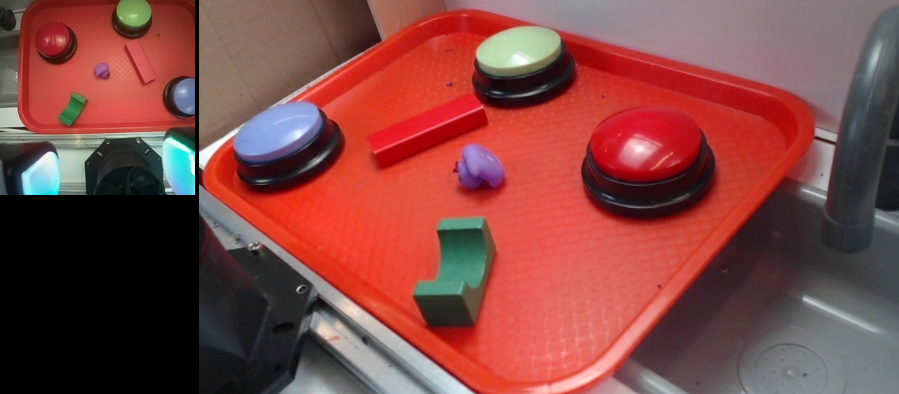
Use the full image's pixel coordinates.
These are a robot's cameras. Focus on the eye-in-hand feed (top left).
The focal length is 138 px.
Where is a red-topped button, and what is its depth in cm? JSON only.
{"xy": [55, 40], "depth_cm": 26.3}
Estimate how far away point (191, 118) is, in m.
0.291
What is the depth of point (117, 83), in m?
0.293
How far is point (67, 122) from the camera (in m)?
0.267
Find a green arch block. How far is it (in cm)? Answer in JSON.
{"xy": [72, 108], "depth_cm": 26.8}
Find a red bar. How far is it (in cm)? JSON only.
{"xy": [139, 61], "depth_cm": 28.1}
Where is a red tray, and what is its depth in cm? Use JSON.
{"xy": [109, 120], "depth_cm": 29.0}
